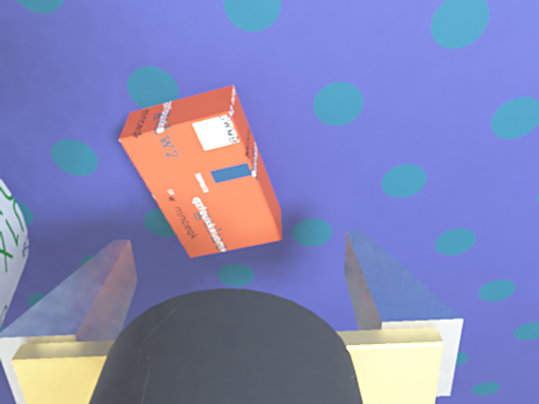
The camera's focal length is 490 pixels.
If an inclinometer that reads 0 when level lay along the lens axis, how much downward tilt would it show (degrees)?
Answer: 48
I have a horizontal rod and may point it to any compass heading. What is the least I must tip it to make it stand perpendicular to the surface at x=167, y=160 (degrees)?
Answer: 90
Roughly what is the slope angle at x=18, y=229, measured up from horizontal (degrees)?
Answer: 86
